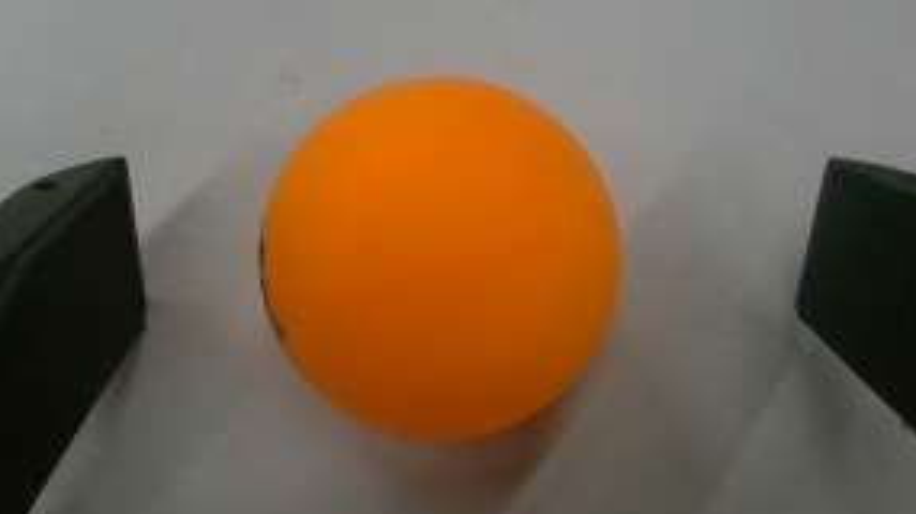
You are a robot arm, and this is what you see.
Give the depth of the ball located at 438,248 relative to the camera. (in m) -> around 0.068 m
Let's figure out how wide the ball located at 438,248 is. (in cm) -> around 3.7 cm
